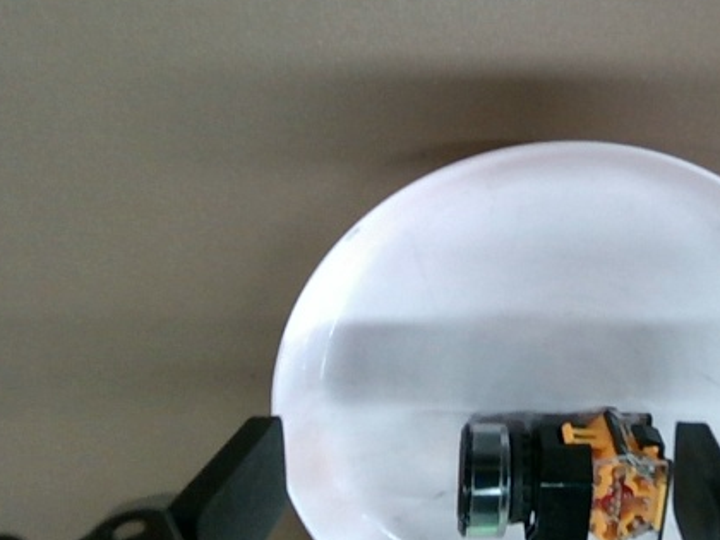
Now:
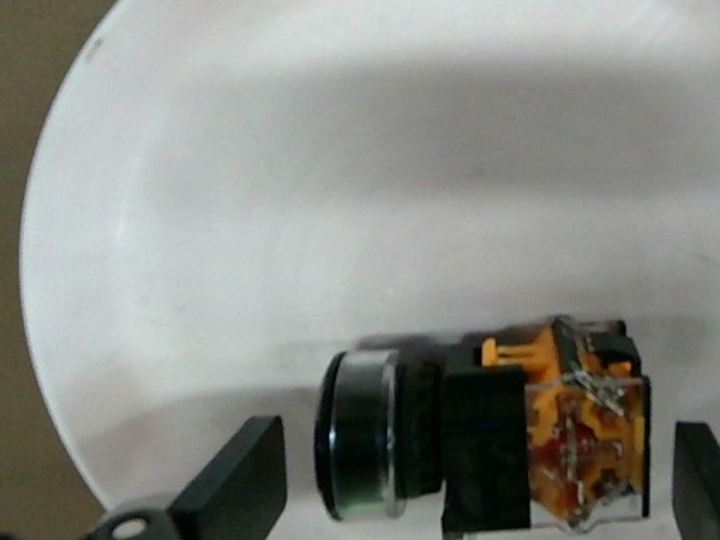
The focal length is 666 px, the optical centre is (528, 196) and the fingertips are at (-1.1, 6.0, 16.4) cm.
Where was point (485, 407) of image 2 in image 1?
[569, 472]
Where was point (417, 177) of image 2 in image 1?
[527, 312]
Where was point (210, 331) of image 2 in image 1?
[372, 399]
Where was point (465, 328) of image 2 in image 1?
[546, 410]
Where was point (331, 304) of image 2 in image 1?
[457, 387]
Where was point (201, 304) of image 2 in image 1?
[369, 382]
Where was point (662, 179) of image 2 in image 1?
[685, 325]
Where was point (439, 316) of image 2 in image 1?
[530, 401]
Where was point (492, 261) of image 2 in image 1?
[569, 367]
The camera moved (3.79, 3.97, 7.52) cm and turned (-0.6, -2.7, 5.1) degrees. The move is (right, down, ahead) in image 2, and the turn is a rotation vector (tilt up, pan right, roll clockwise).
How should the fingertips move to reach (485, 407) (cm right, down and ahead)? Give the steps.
Same point in image 1: (569, 472)
Lens distortion: small
Corrected for the turn = (569, 472) rotated by (0.6, 2.7, -5.1) degrees = (624, 459)
Parallax in x = 624 - 485 = 139 px
Pixels from centre = 624 - 528 = 96 px
Depth = (focal length * move right - pixels from centre * move ahead) / parallax = (666 * 3.79 - 96 * 7.52) / 139 = (2524.14 - 721.92) / 139 = 1802.22 / 139 = 13.0 cm
Right of the camera = (x - centre x) * depth / focal length = (485 - 528) * 13.0 / 666 = -0.8 cm
Down from the camera = (y - centre y) * depth / focal length = (407 - 196) * 13.0 / 666 = 4.1 cm
Offset = (right, down, depth) - fingertips = (-0.8, 4.1, 13.0) - (-1.1, 6.0, 16.4) = (0.3, -1.9, -3.4) cm
Between the fingers? no
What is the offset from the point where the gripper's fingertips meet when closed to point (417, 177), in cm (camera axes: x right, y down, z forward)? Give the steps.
Same point in image 1: (527, 312)
Lens distortion: small
Corrected for the turn = (527, 312) rotated by (0.6, 2.7, -5.1) degrees = (568, 303)
Parallax in x = 568 - 417 = 151 px
Pixels from centre = 568 - 528 = 40 px
Depth = (focal length * move right - pixels from centre * move ahead) / parallax = (666 * 3.79 - 40 * 7.52) / 151 = (2524.14 - 300.8) / 151 = 2223.34 / 151 = 14.7 cm
Right of the camera = (x - centre x) * depth / focal length = (417 - 528) * 14.7 / 666 = -2.4 cm
Down from the camera = (y - centre y) * depth / focal length = (177 - 196) * 14.7 / 666 = -0.4 cm
Offset = (right, down, depth) - fingertips = (-2.4, -0.4, 14.7) - (-1.1, 6.0, 16.4) = (-1.3, -6.4, -1.7) cm
Between the fingers? no
